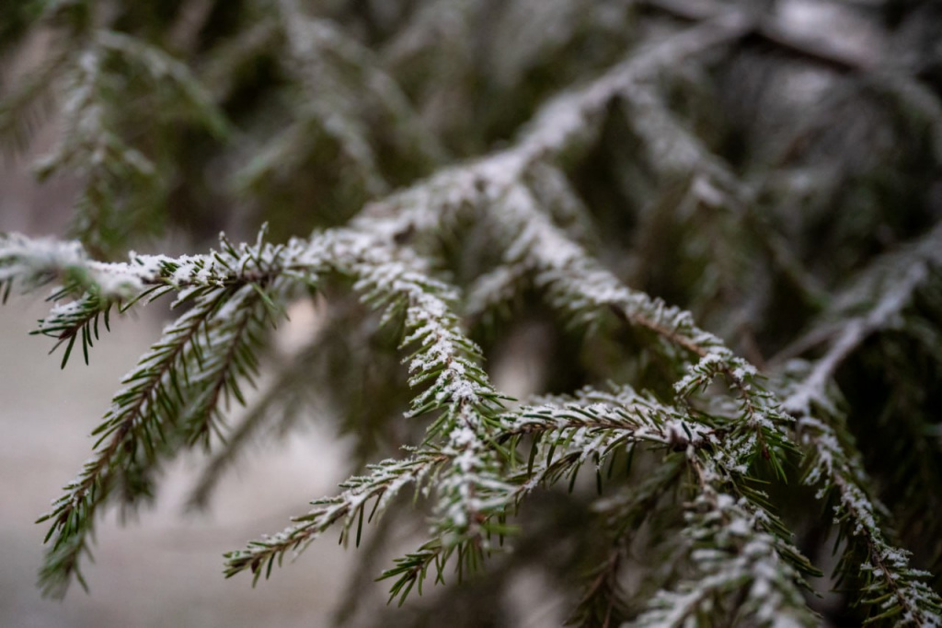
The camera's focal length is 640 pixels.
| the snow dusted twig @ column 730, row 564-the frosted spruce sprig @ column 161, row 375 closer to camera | snow dusted twig |
